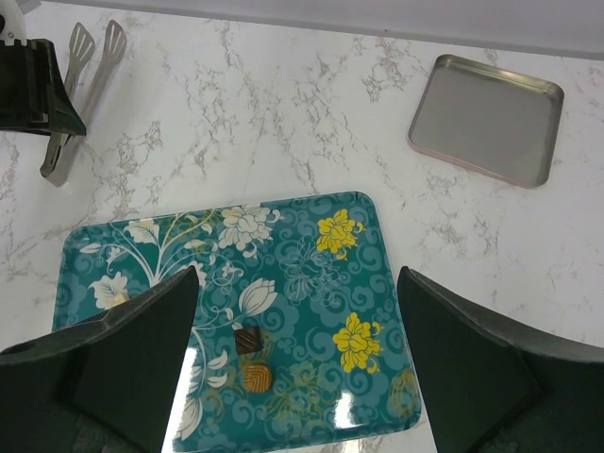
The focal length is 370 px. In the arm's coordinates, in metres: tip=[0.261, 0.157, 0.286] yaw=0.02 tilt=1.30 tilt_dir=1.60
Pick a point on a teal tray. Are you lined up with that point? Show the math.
Teal tray: pixel (294, 268)
Spot straight below the gripper: (307, 354)
Error right in the picture: about -0.013 m
Error up in the picture: about 0.095 m
Picture right, in the arm's axes = (cos(yaw), sin(yaw)) = (cos(0.02), sin(0.02)) = (1.000, 0.020)
Picture up, in the arm's axes = (-sin(yaw), cos(yaw)) = (-0.020, 1.000)
Move = error right * picture right + error up * picture up = -0.013 * (1.000, 0.020) + 0.095 * (-0.020, 1.000) = (-0.015, 0.095) m
New position = tip + move = (0.261, 0.157) + (-0.015, 0.095) = (0.246, 0.252) m
Distance to move = sqrt((-0.015)^2 + 0.095^2) = 0.096 m
Lined up (within 0.02 m)? 0.096 >= 0.02, so no
